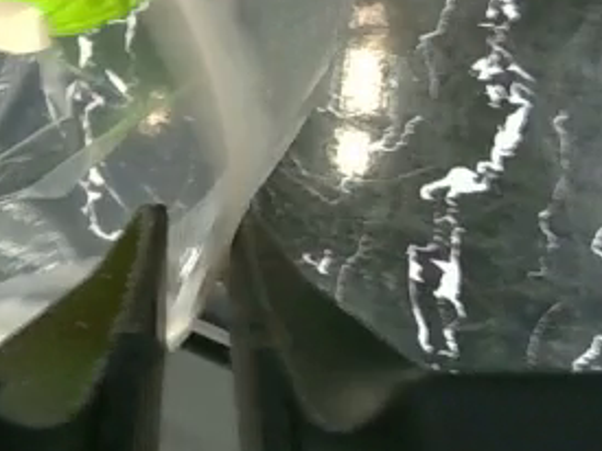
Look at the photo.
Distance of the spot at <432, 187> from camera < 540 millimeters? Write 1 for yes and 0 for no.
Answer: 1
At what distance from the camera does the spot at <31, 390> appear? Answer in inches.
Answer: About 2.9 inches from the camera.
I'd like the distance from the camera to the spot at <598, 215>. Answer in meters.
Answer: 0.280 meters.
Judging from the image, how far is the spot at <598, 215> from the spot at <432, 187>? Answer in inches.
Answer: My estimate is 2.1 inches.
